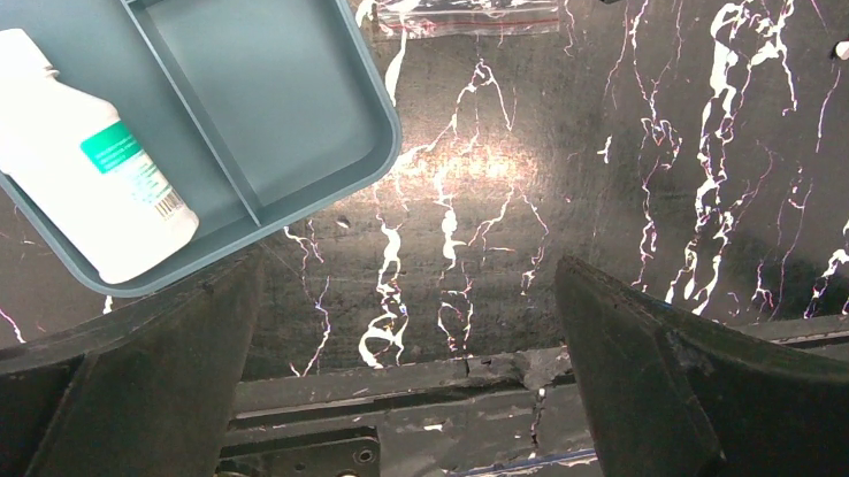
> To line up sideways with the white bottle located at (73, 158), should the gripper move to the left or to the right?
Left.
> State which side of the image the tray located at (188, 20) should be moved toward to align with the gripper.
Right.
> vertically in the picture, does the white bottle located at (73, 158) go down or up to reach the tray located at (188, 20)?
Up.
